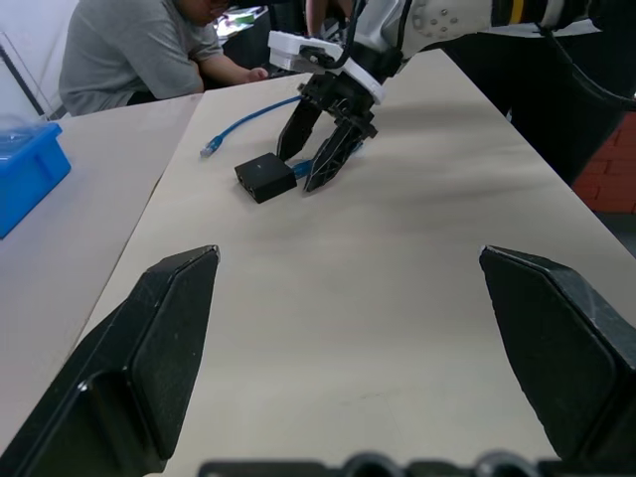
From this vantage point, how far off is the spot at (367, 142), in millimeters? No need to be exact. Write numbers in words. Four hundred twenty-one millimetres
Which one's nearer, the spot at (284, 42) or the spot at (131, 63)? The spot at (284, 42)
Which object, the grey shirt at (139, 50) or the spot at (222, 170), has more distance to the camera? The grey shirt at (139, 50)
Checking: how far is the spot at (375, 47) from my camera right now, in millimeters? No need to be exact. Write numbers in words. Three hundred forty-six millimetres
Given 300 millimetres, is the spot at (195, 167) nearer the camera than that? No
